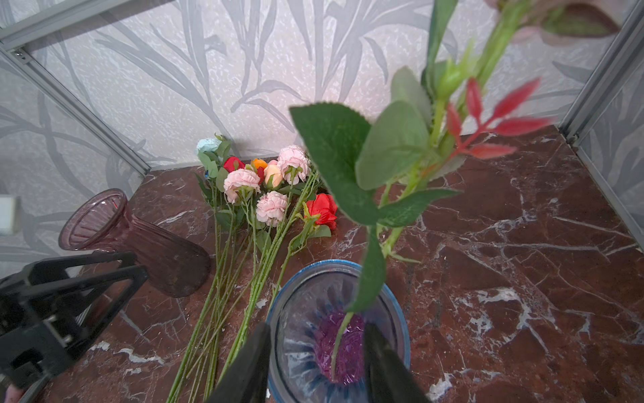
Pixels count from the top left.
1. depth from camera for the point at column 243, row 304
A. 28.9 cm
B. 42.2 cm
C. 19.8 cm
B
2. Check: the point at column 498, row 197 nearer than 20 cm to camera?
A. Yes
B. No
B
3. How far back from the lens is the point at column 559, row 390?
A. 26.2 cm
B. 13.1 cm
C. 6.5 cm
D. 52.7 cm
A
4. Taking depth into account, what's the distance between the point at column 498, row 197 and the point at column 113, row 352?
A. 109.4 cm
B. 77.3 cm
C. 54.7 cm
B
